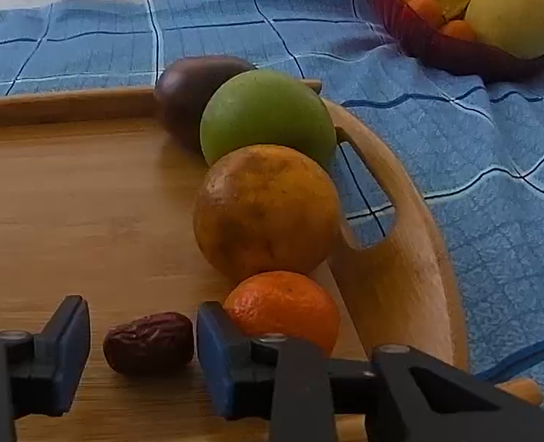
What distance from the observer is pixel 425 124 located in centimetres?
33.9

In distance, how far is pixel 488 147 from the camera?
1.002 feet

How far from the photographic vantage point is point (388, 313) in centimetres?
19.4

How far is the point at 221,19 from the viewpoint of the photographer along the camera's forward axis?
1.713ft

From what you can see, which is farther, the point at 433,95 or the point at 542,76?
the point at 542,76

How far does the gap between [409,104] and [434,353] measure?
0.23 meters

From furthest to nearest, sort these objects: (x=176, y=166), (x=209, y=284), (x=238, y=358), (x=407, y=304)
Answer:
(x=176, y=166)
(x=209, y=284)
(x=407, y=304)
(x=238, y=358)

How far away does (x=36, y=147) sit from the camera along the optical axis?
294mm

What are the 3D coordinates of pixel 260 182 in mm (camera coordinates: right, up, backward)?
(-4, 13, -191)

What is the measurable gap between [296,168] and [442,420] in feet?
0.44

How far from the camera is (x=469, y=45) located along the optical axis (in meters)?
0.43

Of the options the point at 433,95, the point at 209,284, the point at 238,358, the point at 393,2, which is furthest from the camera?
the point at 393,2

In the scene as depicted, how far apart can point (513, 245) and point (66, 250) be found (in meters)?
0.20

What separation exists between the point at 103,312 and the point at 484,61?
0.38 metres

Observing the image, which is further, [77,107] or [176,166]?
[77,107]

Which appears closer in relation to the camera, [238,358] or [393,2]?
[238,358]

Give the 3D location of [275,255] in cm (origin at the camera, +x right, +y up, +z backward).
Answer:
(0.1, -1.1, -18.8)

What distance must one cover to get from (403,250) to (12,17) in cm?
49.7

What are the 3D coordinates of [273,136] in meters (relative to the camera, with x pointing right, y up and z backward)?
(0.001, 0.035, -0.230)

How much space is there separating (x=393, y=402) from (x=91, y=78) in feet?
1.22

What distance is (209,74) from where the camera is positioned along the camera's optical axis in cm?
28.4

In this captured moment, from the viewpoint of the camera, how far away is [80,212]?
0.25m

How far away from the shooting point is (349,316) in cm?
20.5
